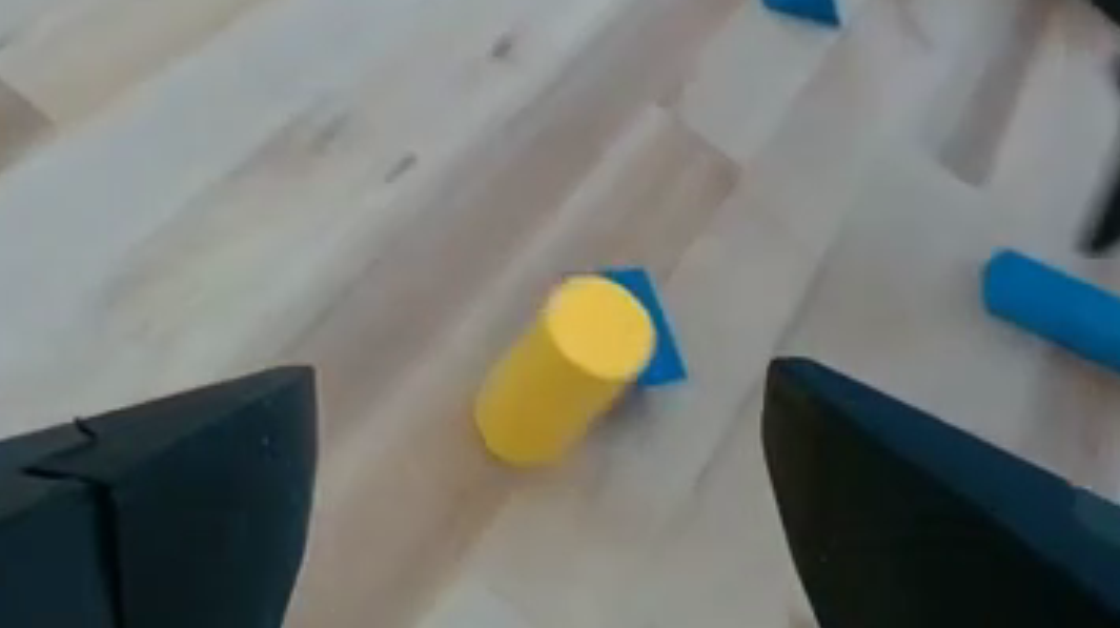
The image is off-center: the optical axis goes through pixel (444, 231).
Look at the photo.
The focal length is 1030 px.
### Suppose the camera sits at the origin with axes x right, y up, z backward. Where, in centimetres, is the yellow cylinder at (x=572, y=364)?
3.2, -3.3, -25.8

